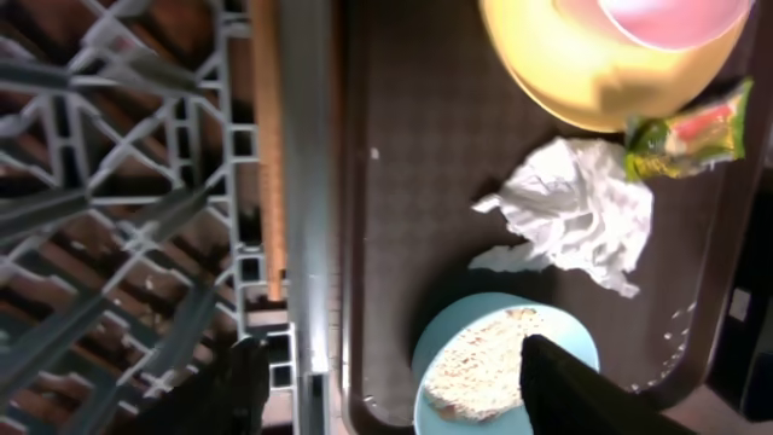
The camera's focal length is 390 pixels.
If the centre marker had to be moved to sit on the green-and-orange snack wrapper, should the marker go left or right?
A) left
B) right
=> B
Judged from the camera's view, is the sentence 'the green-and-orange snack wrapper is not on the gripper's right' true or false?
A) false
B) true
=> A
